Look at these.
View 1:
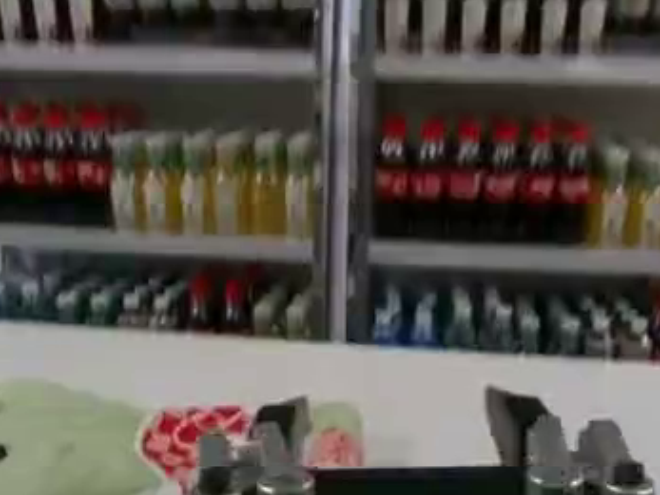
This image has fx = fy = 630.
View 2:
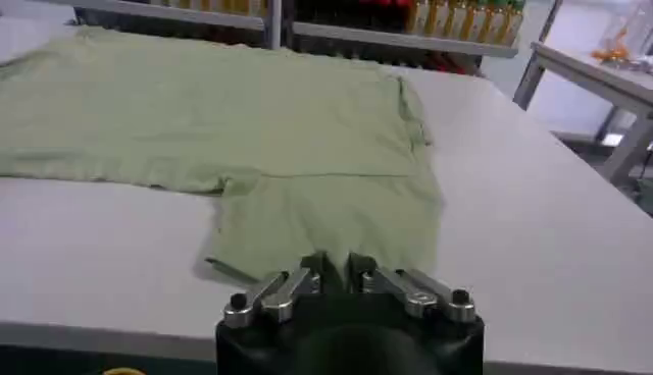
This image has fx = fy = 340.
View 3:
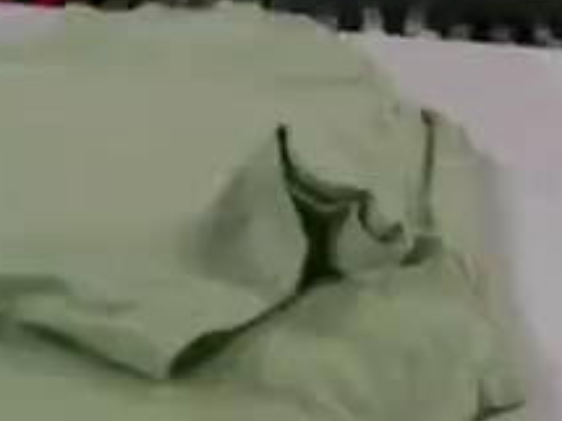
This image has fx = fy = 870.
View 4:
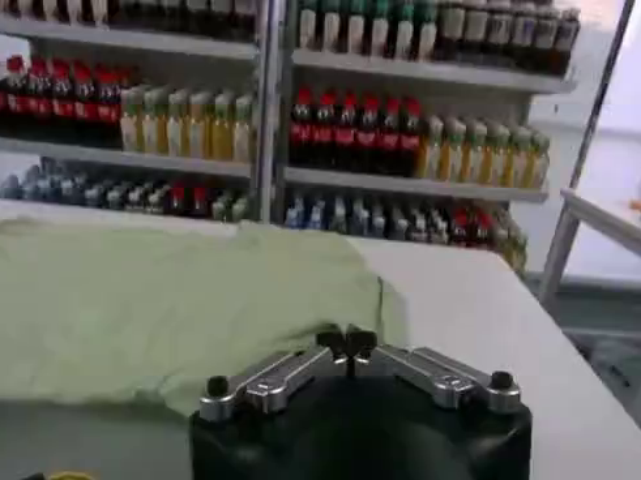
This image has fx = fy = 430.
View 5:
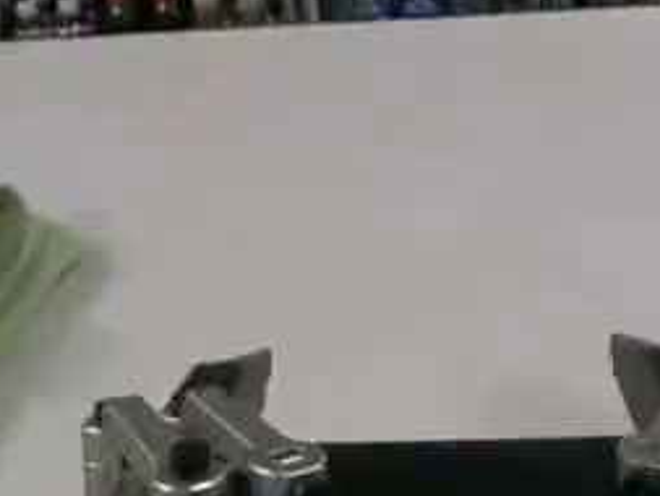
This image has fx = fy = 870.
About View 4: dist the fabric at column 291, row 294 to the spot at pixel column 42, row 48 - 1676 millimeters
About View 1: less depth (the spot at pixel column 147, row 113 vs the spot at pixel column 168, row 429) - The spot at pixel column 168, row 429
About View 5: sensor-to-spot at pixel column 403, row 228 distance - 396 millimeters
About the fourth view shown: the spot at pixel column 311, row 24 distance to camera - 1331 millimeters
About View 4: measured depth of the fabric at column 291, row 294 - 553 millimeters
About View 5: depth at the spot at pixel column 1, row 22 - 1422 millimeters
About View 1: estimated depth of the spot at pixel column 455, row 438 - 362 millimeters
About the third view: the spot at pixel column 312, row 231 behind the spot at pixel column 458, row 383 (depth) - 50 millimeters
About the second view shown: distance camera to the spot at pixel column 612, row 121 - 2250 millimeters
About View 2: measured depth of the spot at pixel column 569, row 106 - 2218 millimeters
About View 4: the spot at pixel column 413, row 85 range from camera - 1614 millimeters
